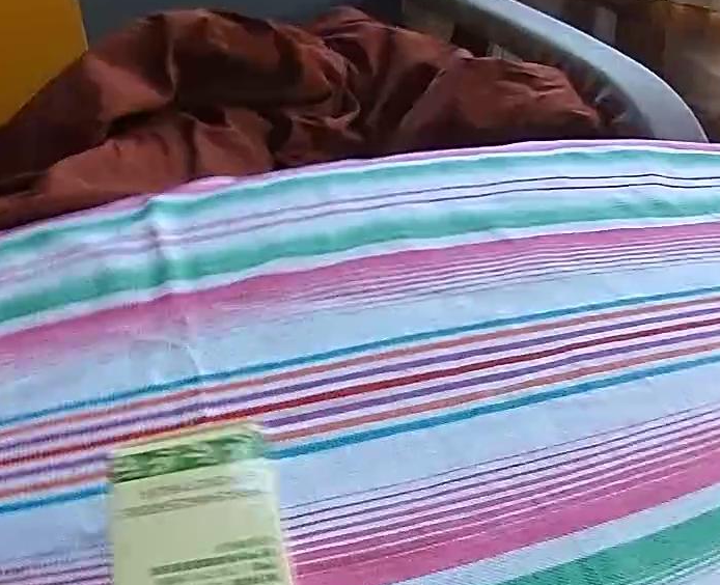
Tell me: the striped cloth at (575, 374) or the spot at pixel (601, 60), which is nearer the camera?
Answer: the striped cloth at (575, 374)
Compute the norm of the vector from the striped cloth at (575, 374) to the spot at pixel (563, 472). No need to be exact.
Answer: About 3 cm.
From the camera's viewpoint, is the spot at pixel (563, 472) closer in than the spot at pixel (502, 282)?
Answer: yes
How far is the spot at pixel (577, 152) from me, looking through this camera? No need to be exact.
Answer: 29 cm, roughly.
